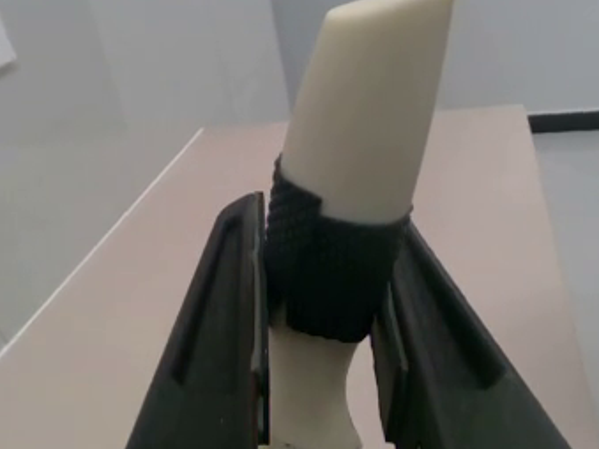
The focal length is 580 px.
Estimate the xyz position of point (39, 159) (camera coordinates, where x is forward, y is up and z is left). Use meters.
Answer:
(0.711, 0.081, 0.327)

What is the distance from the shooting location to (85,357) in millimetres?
638

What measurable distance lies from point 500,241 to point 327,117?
692mm

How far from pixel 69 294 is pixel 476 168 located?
62.2 cm

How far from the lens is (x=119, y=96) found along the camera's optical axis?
2.906 ft

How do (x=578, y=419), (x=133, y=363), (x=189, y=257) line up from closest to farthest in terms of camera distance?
1. (x=578, y=419)
2. (x=133, y=363)
3. (x=189, y=257)

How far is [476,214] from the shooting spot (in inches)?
31.01

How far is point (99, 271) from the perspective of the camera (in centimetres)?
79.2

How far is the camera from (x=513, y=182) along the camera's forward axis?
846 millimetres

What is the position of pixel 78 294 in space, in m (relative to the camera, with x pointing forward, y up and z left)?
(0.748, -0.093, 0.293)

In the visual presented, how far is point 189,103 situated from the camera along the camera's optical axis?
112.7 centimetres

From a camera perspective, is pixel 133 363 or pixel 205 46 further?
pixel 205 46

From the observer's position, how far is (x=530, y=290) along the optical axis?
2.079 feet

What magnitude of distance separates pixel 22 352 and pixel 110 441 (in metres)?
0.21

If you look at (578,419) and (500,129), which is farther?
(500,129)

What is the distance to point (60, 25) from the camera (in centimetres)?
75.4

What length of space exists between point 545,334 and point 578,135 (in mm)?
2675

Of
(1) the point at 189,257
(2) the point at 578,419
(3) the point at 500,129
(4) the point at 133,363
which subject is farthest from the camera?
(3) the point at 500,129

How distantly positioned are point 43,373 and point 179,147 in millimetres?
560

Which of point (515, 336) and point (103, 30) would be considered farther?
point (103, 30)

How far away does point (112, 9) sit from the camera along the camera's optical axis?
34.14 inches

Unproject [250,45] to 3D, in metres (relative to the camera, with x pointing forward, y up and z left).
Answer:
(1.448, 0.446, 0.124)

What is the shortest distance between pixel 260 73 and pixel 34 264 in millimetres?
955
